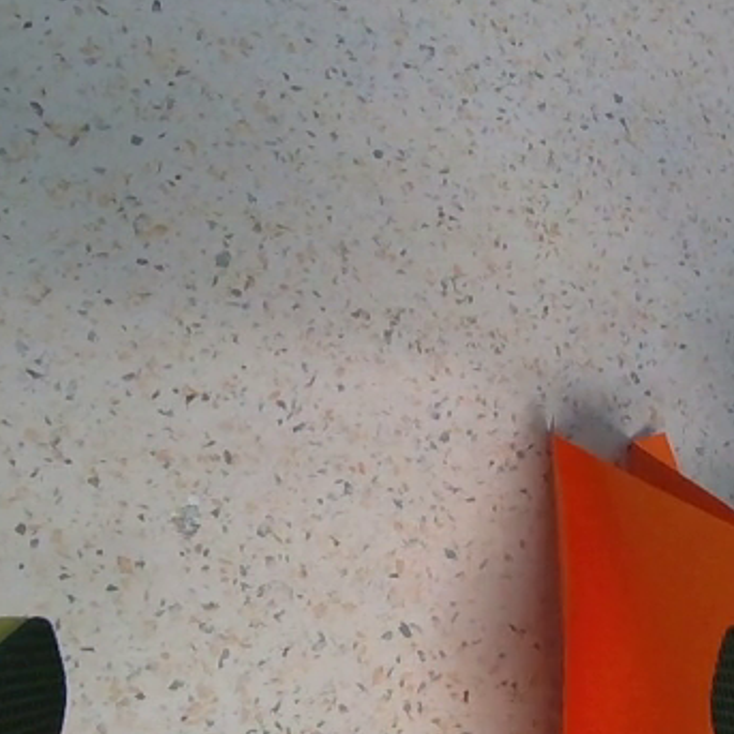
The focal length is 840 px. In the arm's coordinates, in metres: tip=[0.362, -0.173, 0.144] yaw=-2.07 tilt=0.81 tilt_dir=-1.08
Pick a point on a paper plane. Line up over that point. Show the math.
Paper plane: at (653, 617)
Spot straight below the gripper: (121, 578)
Gap right in the picture ≈ 0.139 m
Gap up in the picture ≈ -0.012 m
Picture right, in the arm's axes = (cos(yaw), sin(yaw)) = (cos(-2.07), sin(-2.07)) = (-0.479, -0.878)
Picture up, in the arm's axes = (-sin(yaw), cos(yaw)) = (0.878, -0.479)
Move = gap right · picture right + gap up · picture up = 0.139 · (-0.479, -0.878) + (-0.012) · (0.878, -0.479) = (-0.077, -0.116) m
Goal = tip + move = (0.362, -0.173) + (-0.077, -0.116) = (0.285, -0.289) m
Distance to move = √((-0.077)² + (-0.116)²) = 0.139 m
Already lined up (within 0.02 m)? 0.139 ≥ 0.02, so no
